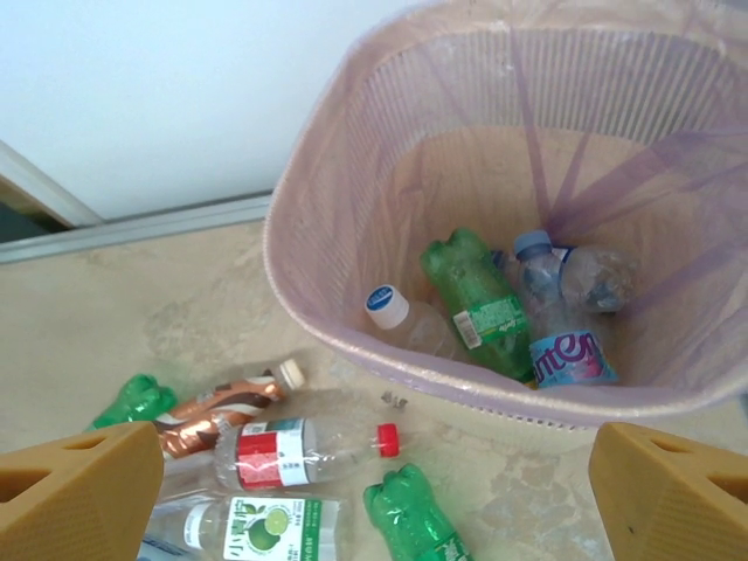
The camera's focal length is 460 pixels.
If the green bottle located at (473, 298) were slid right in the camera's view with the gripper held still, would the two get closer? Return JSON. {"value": "no"}
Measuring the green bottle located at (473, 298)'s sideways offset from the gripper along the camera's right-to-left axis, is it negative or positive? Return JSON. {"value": "negative"}
